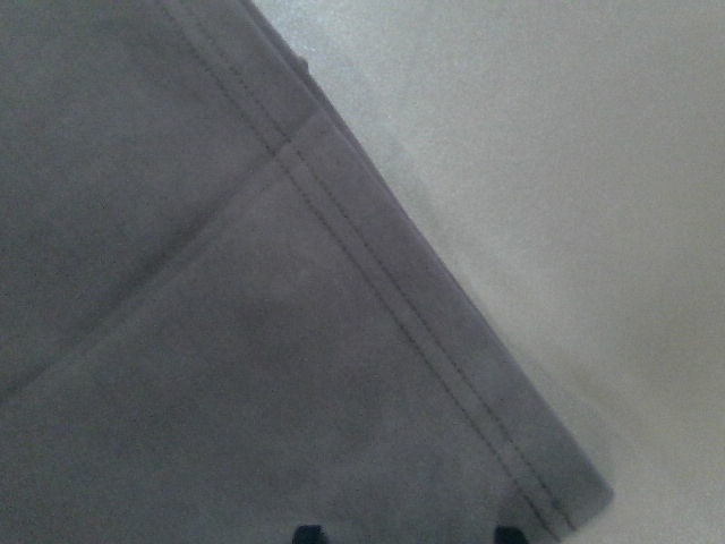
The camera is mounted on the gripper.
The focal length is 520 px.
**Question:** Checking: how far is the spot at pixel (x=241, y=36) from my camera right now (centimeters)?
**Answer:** Around 16.5 centimeters.

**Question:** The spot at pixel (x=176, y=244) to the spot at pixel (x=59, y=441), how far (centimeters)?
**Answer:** I'd say 6.8 centimeters.

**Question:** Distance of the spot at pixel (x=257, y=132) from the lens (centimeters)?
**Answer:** Depth: 16.2 centimeters.

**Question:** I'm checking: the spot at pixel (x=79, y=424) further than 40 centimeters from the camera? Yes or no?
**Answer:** No.

